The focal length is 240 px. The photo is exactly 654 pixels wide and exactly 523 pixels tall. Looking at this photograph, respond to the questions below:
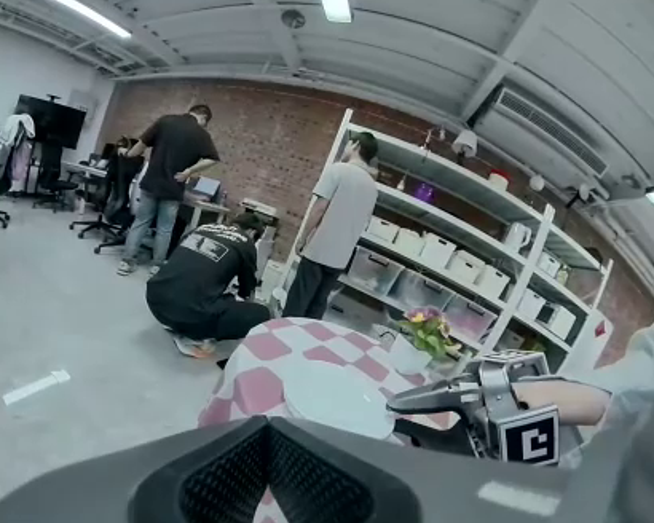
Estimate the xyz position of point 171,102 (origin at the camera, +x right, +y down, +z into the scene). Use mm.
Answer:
(-2151, -2534, 2914)

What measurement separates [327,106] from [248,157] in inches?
44.15

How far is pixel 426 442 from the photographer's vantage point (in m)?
0.221

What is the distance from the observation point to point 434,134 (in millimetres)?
2604

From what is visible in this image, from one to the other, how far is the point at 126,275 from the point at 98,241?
918 mm

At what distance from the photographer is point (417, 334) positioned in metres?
0.455

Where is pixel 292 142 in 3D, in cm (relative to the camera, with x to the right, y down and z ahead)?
(-35.3, -141.1, 276.8)

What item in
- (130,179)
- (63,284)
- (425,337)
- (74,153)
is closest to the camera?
(425,337)

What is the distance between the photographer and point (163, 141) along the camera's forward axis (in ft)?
5.476

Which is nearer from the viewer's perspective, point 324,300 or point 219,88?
point 324,300

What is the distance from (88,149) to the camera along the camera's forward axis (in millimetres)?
2895

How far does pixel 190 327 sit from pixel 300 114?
107.95 inches

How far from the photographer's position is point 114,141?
3.045 m

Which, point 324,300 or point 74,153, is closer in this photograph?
point 324,300

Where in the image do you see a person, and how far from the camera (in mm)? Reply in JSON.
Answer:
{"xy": [198, 284], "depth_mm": 1012}

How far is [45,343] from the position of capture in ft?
1.890

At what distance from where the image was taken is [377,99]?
2598 mm

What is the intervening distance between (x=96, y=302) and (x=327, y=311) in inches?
78.84

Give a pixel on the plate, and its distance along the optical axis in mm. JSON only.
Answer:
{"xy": [335, 402], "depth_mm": 280}
